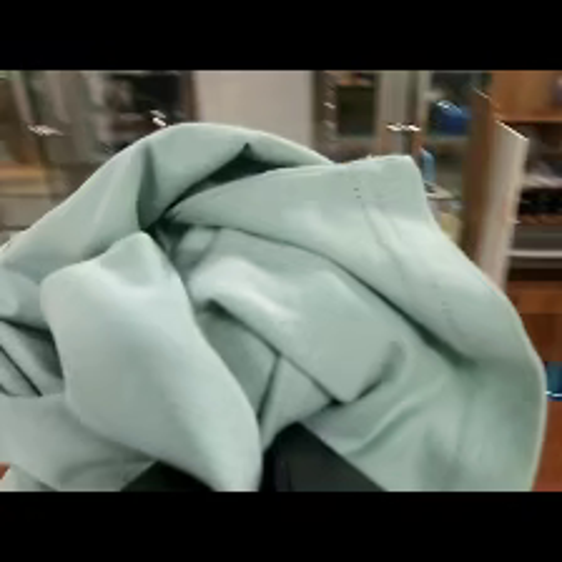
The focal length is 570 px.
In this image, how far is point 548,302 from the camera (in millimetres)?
2064

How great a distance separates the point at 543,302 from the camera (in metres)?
2.063
